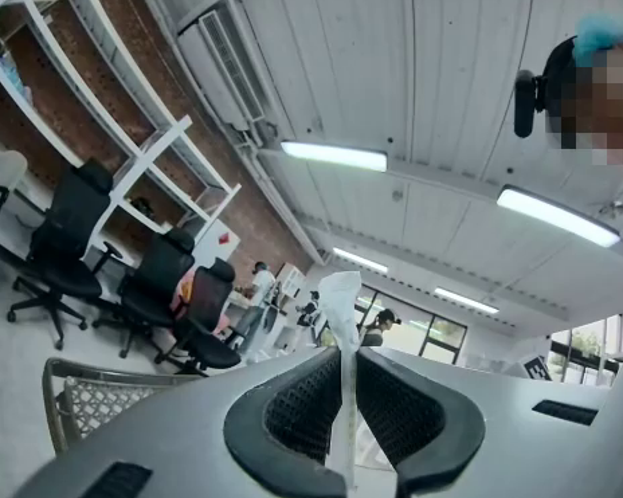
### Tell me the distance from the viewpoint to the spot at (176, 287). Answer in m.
1.954m

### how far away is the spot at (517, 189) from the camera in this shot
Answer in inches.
39.3in

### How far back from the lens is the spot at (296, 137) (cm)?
249.0cm

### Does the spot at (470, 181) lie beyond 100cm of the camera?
yes

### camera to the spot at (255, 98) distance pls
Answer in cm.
195.7cm

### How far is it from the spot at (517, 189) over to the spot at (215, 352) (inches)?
104.7in

